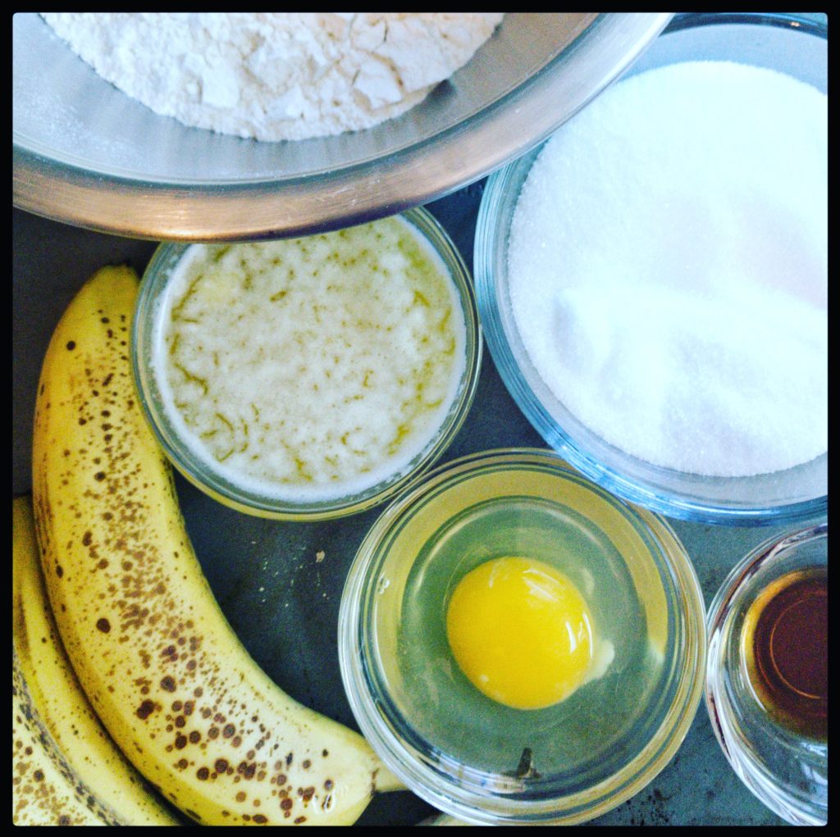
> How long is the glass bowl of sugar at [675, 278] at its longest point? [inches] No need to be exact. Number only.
5
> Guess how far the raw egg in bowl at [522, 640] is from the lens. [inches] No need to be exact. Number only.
13
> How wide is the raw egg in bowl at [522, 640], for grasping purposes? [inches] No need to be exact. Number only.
4
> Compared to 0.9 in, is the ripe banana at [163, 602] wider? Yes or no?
yes
